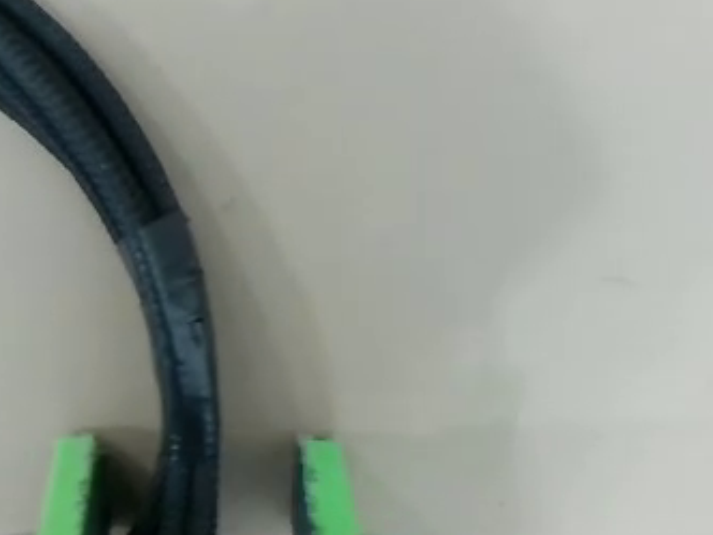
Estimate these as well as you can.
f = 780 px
**quick q: pixel (572, 29) farther from cam than pixel (664, 516)? Format: JSON**
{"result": false}

**Judging by depth only, is pixel (348, 422) nearer to the viewer than pixel (308, 18)? Format: JSON**
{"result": false}

**What's the straight distance from pixel (653, 364) over to pixel (308, 18) in centimetres? Format: JSON**
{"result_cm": 9.6}

**distance camera pixel (237, 288)
Give it in centimetres. Format: JSON**
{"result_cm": 13.7}

**Pixel (664, 516) is how far from pixel (572, 29) in centimetres? Format: JSON**
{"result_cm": 11.4}

